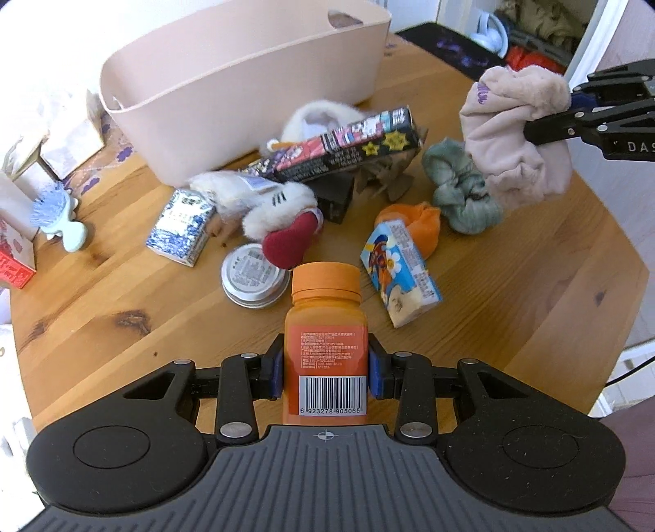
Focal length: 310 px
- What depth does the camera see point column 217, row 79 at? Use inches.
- Roughly 7.6 in from the viewpoint.
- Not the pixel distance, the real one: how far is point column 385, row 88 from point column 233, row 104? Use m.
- Approximately 0.224 m.
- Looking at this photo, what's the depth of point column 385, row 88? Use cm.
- That's 35.1 cm.
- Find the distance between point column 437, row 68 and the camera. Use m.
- Around 0.388 m.
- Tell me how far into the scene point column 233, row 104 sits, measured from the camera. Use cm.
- Estimated at 22.4 cm.
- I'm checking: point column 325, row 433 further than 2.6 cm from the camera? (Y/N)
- Y.
